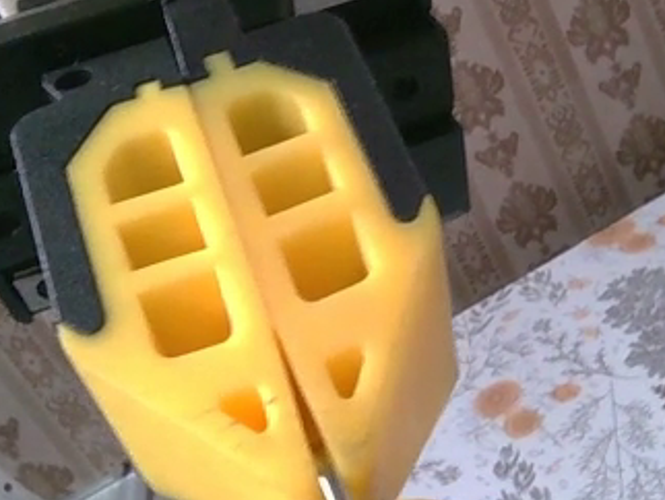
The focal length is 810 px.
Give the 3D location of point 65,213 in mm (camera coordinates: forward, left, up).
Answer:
(109, 36, 5)

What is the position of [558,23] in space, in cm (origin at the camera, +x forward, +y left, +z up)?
(76.1, -21.7, 21.7)

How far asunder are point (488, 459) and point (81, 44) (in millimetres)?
498

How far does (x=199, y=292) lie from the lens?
104mm

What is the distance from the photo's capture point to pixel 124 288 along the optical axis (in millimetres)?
103

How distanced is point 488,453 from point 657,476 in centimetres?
12.6

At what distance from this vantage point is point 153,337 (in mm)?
102

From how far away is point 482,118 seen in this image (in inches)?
30.65

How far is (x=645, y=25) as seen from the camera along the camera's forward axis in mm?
776

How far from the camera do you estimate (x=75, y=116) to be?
0.116m

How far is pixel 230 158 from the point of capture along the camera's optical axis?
11.0 centimetres

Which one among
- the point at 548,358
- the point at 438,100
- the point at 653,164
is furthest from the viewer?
the point at 653,164

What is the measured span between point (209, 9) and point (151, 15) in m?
0.011

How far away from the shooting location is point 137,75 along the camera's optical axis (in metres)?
0.124

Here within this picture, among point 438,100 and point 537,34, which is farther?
point 537,34

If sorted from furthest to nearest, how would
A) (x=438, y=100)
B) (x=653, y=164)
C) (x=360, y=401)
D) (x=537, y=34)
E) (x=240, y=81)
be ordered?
(x=653, y=164)
(x=537, y=34)
(x=438, y=100)
(x=240, y=81)
(x=360, y=401)

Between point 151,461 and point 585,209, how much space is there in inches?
30.71

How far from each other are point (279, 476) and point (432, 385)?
27 millimetres

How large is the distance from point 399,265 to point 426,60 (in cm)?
6.7

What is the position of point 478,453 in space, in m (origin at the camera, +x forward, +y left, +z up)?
(0.580, -0.105, -0.146)

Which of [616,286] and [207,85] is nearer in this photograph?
[207,85]

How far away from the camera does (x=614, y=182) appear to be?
2.708 feet
